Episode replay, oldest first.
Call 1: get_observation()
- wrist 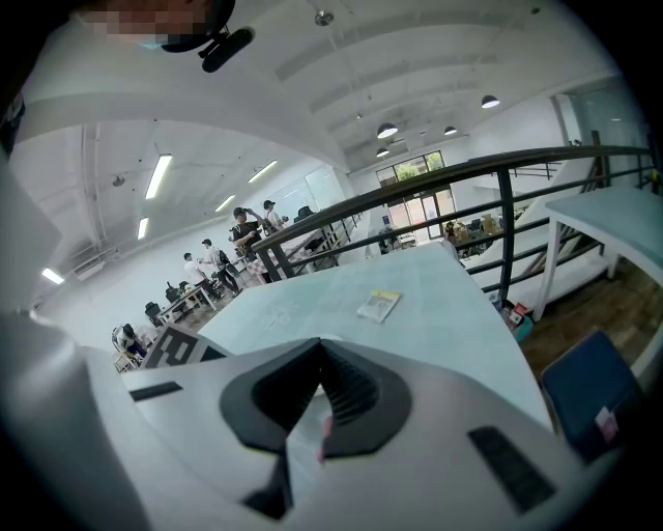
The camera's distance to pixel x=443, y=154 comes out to 3.8 m.
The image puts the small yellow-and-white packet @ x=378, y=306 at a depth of 0.4 m.
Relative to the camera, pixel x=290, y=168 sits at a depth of 4.3 m.
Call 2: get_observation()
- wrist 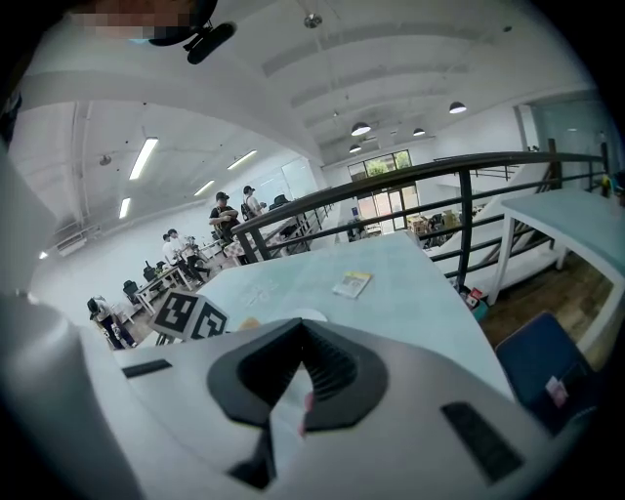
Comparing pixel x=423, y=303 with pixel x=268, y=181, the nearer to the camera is pixel x=423, y=303.
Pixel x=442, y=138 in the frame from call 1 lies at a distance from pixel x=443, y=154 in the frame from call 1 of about 0.6 m.
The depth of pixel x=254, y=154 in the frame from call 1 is 3.6 m.
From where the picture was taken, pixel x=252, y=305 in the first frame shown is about 0.7 m away.
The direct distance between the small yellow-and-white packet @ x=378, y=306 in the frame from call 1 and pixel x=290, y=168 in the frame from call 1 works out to 5.1 m.
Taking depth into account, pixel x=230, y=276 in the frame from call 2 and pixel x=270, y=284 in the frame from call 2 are 0.4 m apart.
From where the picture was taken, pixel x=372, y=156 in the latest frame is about 4.7 m away.
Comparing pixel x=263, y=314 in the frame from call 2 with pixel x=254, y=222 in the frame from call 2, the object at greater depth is pixel x=254, y=222 in the frame from call 2.
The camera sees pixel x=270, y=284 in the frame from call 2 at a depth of 0.6 m.
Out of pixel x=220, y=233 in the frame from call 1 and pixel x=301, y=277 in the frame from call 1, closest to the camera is pixel x=301, y=277 in the frame from call 1.
